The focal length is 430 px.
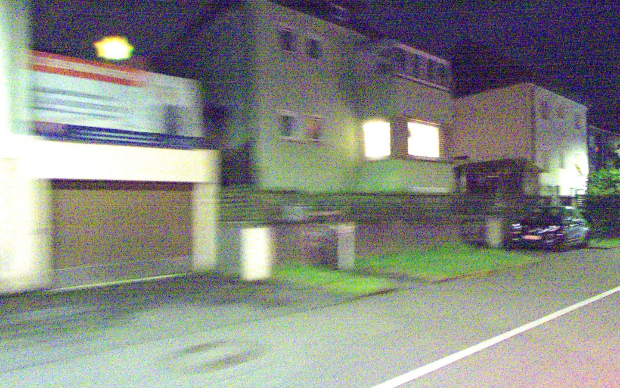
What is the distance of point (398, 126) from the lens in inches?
599

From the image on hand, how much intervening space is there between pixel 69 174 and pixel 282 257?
4.47m

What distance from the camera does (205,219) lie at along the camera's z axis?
10.1 m

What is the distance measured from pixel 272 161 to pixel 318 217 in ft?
14.2

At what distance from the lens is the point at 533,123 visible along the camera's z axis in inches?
877

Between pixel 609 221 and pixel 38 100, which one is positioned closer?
pixel 38 100

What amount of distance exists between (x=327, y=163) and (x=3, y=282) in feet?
33.7

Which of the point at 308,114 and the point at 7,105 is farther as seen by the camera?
the point at 308,114

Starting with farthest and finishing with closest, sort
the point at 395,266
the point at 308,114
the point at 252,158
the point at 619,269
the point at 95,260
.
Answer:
the point at 308,114 > the point at 252,158 > the point at 619,269 > the point at 395,266 > the point at 95,260

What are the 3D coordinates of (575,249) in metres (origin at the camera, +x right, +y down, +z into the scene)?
(8.91, 1.81, 14.69)

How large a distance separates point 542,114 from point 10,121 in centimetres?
2363

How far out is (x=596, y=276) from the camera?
9.26 m

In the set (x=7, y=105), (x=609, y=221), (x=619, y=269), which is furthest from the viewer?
(x=609, y=221)

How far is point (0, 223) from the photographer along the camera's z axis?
722 cm

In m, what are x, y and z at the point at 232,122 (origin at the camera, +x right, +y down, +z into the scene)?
(-2.59, -2.29, 14.23)

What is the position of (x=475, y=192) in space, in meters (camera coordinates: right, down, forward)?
(7.73, -0.03, 20.25)

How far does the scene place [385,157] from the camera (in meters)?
15.5

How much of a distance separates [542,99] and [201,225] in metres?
20.5

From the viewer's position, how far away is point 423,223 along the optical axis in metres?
12.4

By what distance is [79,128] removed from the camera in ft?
27.3

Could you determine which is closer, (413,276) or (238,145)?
(413,276)

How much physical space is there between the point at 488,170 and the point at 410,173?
23.4 ft

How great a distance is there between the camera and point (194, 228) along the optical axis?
1004 cm
